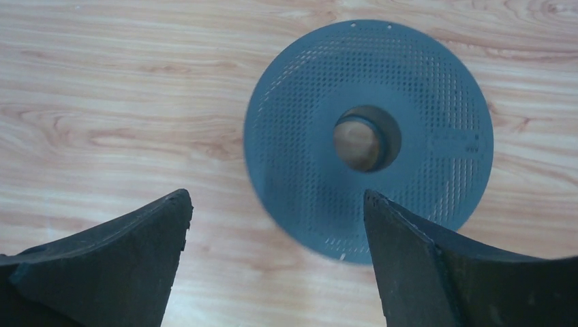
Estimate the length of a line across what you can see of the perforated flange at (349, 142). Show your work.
True size: about 19.8 cm
Endpoints: (252, 181), (481, 92)
Size in the image = sqrt((481 - 252)^2 + (181 - 92)^2) = 246 px
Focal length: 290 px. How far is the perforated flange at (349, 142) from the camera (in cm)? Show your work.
Distance from the camera = focal length * true size / size in the image = 290 * 19.8 / 246 = 23.3 cm
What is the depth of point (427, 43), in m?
0.24
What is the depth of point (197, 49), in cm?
31.2
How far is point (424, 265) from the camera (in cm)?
8.0
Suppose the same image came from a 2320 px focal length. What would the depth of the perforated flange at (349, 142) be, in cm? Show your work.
Distance from the camera = focal length * true size / size in the image = 2320 * 19.8 / 246 = 186.7 cm
